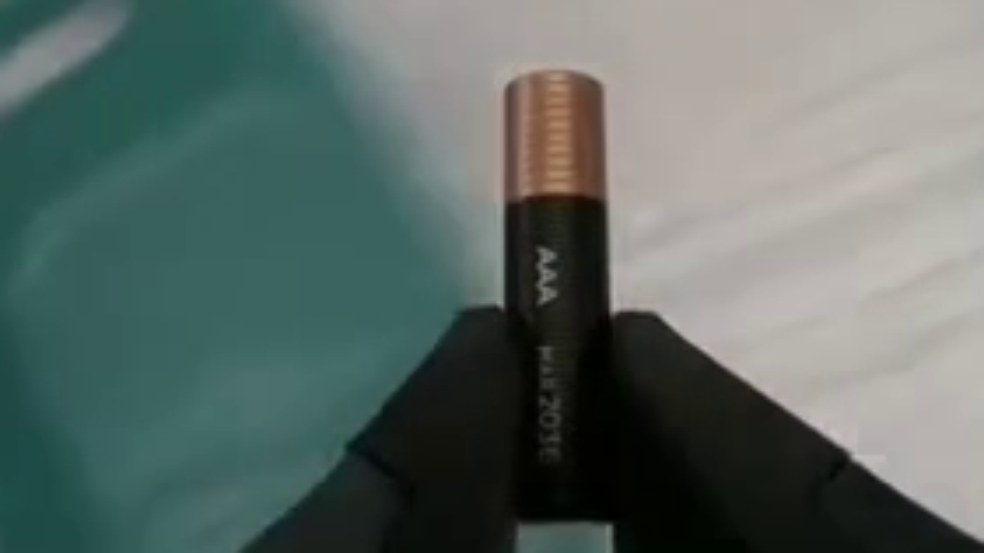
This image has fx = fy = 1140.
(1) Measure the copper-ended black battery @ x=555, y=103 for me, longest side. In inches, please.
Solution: Roughly 1.7 in.
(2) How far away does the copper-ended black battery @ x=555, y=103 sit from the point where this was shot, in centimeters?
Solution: It's roughly 11.2 cm from the lens.
